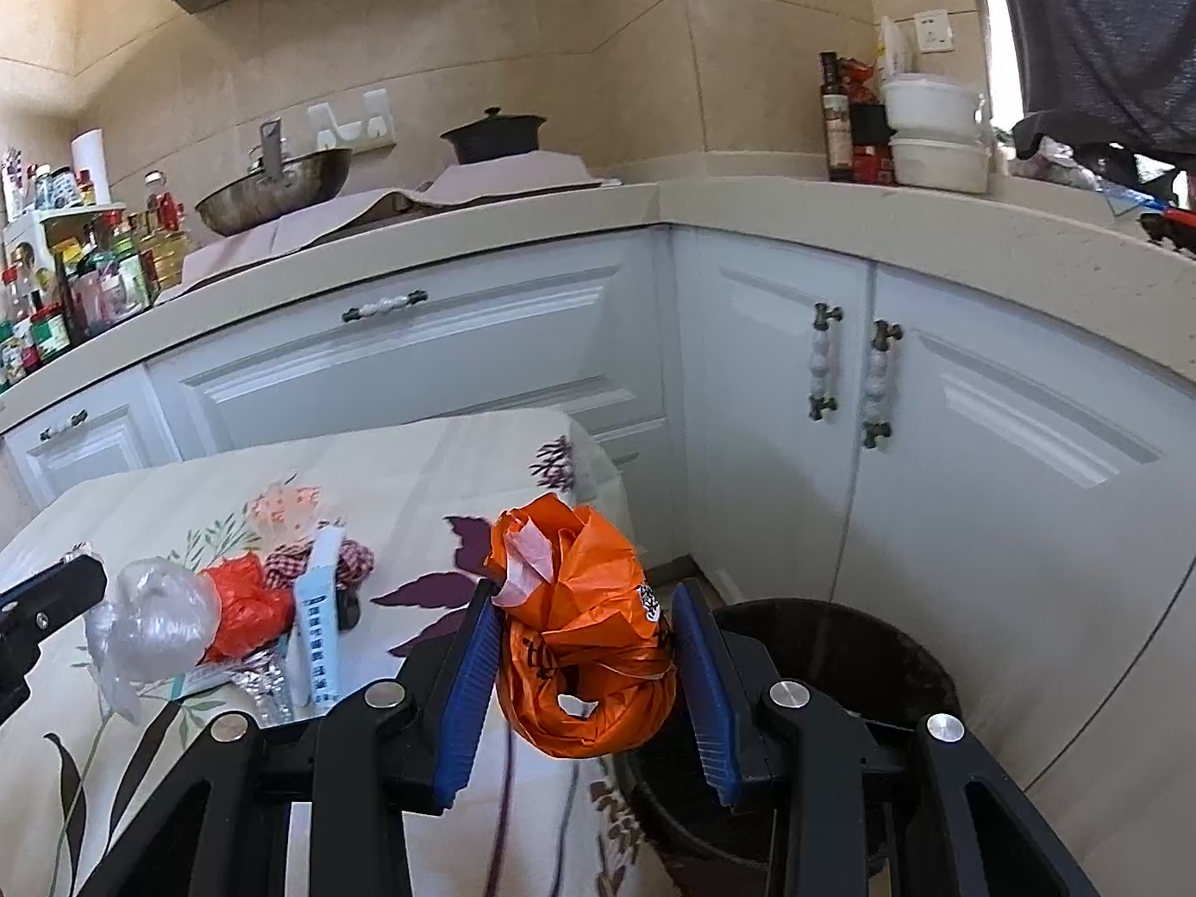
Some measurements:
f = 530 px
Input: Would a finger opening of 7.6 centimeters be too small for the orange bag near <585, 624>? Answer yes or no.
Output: no
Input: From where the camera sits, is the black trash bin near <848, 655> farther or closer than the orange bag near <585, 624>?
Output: farther
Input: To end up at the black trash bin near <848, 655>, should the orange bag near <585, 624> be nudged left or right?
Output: right
